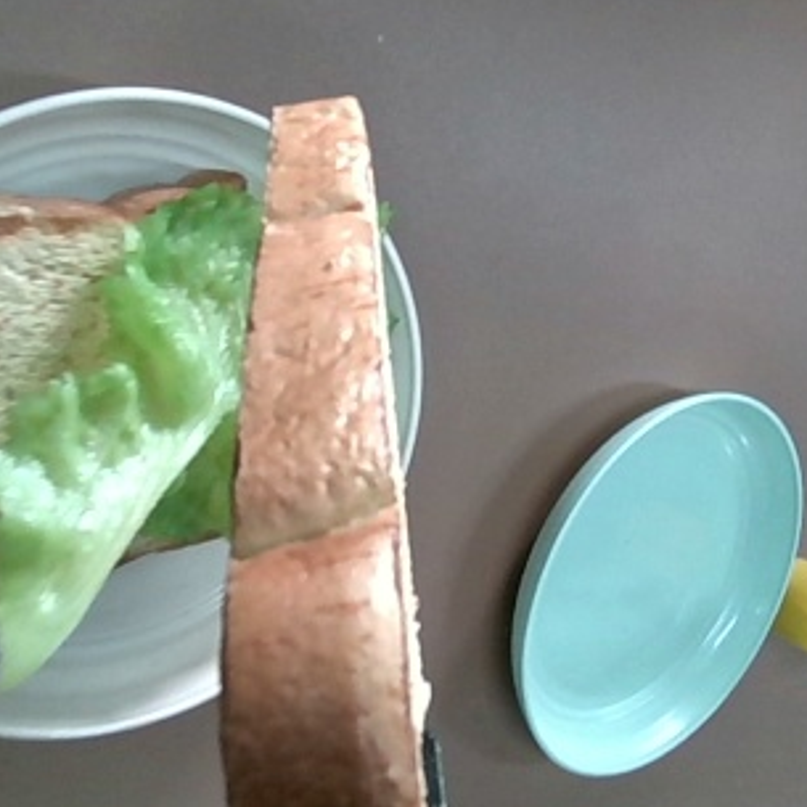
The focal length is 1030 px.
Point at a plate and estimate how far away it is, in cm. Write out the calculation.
Location: (660, 570)
Opposite edges: (562, 766), (747, 397)
Apparent size = sqrt((747 - 562)**2 + (766 - 397)**2) = 413 px
Actual size ~ 19.7 cm
Depth = focal length * actual size / apparent size = 1030 * 19.7 / 413 = 49.1 cm
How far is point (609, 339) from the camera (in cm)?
45.5
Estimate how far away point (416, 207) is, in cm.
37.0
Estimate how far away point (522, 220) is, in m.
0.40
